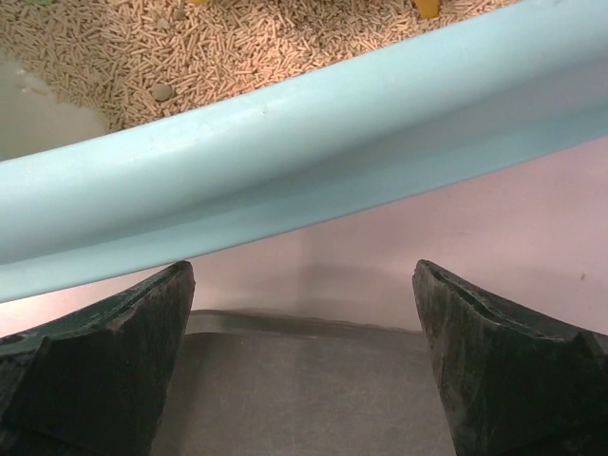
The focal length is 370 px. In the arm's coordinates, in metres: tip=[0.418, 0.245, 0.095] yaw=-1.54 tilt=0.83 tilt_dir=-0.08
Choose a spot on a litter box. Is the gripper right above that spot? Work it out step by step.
Litter box: pixel (499, 89)
Going straight down, the gripper lands at: (286, 246)
Error right in the picture ≈ 0.039 m
Error up in the picture ≈ 0.055 m
Picture right, in the arm's axes = (cos(yaw), sin(yaw)) = (cos(-1.54), sin(-1.54)) = (0.031, -1.000)
Picture up, in the arm's axes = (-sin(yaw), cos(yaw)) = (1.000, 0.031)
Move = error right × picture right + error up × picture up = 0.039 × (0.031, -1.000) + 0.055 × (1.000, 0.031) = (0.056, -0.037) m
Goal = tip + move = (0.418, 0.245) + (0.056, -0.037) = (0.474, 0.208) m
Distance to move = √(0.056² + (-0.037)²) = 0.067 m
Lined up (within 0.02 m)? 0.067 ≥ 0.02, so no
